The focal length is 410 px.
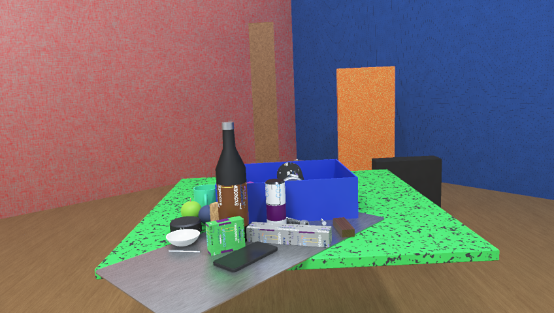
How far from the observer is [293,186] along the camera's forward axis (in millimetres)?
1146

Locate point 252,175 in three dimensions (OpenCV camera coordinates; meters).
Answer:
(-0.086, 0.065, 1.435)

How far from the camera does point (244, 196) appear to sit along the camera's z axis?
1.018m

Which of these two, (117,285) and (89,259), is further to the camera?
(89,259)

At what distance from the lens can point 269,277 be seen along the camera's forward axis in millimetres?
834

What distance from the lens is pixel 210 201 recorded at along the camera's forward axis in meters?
1.276

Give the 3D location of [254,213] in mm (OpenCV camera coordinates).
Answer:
(-63, 161, 1152)

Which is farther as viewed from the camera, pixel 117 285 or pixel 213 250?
pixel 213 250

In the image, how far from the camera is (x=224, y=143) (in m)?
1.002

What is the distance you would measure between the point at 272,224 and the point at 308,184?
17.5cm

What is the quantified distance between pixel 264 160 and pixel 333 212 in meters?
1.709

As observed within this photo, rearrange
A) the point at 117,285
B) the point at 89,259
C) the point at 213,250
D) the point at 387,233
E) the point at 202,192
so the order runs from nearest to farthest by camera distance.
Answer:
the point at 117,285, the point at 213,250, the point at 387,233, the point at 202,192, the point at 89,259

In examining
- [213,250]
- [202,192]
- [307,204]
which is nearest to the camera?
[213,250]

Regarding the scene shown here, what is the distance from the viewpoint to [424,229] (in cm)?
106.8

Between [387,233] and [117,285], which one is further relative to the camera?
[387,233]

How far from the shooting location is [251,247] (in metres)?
0.973

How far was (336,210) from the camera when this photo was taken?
1.165 meters

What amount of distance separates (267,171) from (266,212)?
1.131ft

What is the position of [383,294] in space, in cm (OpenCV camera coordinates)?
(51.9, 67.6, 200.4)

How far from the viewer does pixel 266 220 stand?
3.798 feet

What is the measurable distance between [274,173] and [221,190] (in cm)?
45.4

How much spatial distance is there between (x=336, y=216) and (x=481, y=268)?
4.862 feet

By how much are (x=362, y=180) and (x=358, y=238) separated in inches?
24.38
